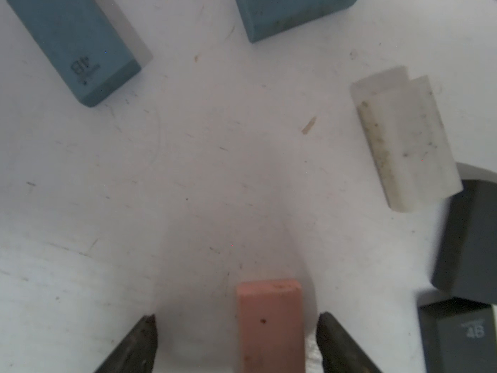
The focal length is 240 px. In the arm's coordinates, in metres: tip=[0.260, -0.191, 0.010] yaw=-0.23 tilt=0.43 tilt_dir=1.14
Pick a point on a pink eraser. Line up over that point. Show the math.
Pink eraser: at (269, 301)
Going straight down, the gripper lands at: (234, 324)
Error right in the picture ≈ 0.013 m
Error up in the picture ≈ 0.011 m
Picture right, in the arm's axes = (cos(yaw), sin(yaw)) = (cos(-0.23), sin(-0.23)) = (0.974, -0.228)
Picture up, in the arm's axes = (-sin(yaw), cos(yaw)) = (0.228, 0.974)
Move = error right × picture right + error up × picture up = 0.013 × (0.974, -0.228) + 0.011 × (0.228, 0.974) = (0.015, 0.008) m
Goal = tip + move = (0.260, -0.191) + (0.015, 0.008) = (0.275, -0.183) m
Length of the move = √(0.015² + 0.008²) = 0.017 m
Lined up already (within 0.02 m)? 0.017 < 0.02, so yes
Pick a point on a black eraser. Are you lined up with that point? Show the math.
Black eraser: at (480, 244)
Going straight down, the gripper lands at: (234, 324)
Error right in the picture ≈ 0.096 m
Error up in the picture ≈ 0.030 m
Picture right, in the arm's axes = (cos(yaw), sin(yaw)) = (cos(-0.23), sin(-0.23)) = (0.974, -0.228)
Picture up, in the arm's axes = (-sin(yaw), cos(yaw)) = (0.228, 0.974)
Move = error right × picture right + error up × picture up = 0.096 × (0.974, -0.228) + 0.030 × (0.228, 0.974) = (0.100, 0.007) m
Goal = tip + move = (0.260, -0.191) + (0.100, 0.007) = (0.360, -0.184) m
Length of the move = √(0.100² + 0.007²) = 0.100 m
Lined up (within 0.02 m)? 0.100 ≥ 0.02, so no
